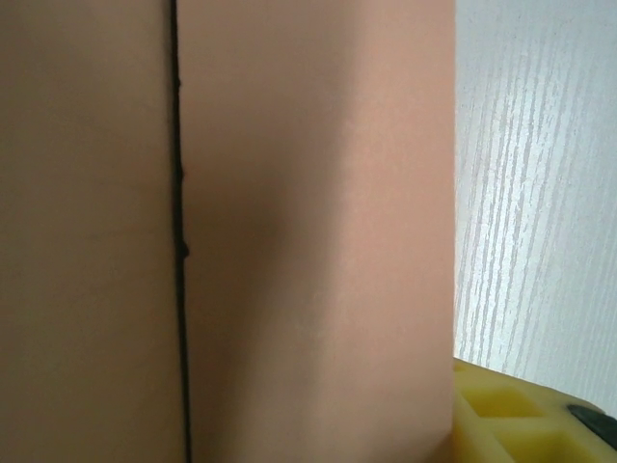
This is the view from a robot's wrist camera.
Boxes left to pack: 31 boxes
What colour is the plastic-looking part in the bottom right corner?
Yellow
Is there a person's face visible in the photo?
No, there is no face in view.
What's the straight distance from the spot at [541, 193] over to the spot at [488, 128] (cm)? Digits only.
3.4
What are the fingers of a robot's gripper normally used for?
Grasping and holding objects
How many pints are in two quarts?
Four pints
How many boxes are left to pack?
There are 31 boxes left to pack.
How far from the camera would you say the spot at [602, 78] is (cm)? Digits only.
15.0
